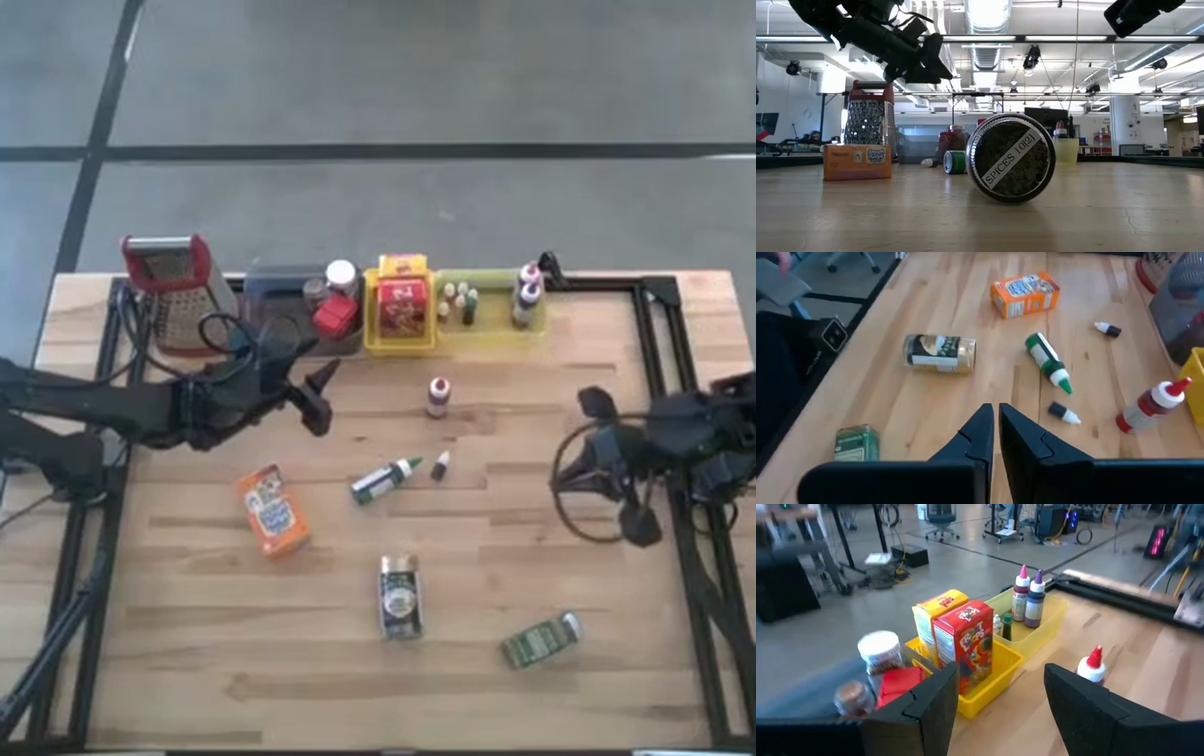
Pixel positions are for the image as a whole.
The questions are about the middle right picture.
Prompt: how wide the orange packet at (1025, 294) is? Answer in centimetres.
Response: About 8.2 centimetres across.

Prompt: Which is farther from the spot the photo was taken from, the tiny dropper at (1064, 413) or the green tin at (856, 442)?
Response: The tiny dropper is deeper.

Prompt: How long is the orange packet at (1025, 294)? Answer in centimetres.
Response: Around 13.2 centimetres long.

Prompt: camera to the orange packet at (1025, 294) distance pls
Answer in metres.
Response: 0.439 metres from the camera.

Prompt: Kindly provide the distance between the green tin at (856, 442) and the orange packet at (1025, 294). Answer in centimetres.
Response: It's about 37.8 centimetres.

